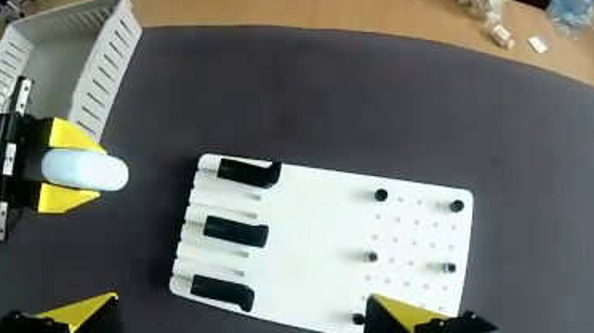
Question: Is the white slatted plastic box @ (56,68) farther from the camera than the board @ (321,260)? Answer farther if so, closer if not.
Answer: farther

Question: To get the board @ (321,260) onto the white slatted plastic box @ (56,68), is the required image direction down or up?
Answer: up

Question: At a 8 cm opening, is the board @ (321,260) too wide for the gripper fingers?
Answer: yes

Question: Judging by the photo, is the white slatted plastic box @ (56,68) more to the left or more to the right than the board @ (321,260)?
Answer: left

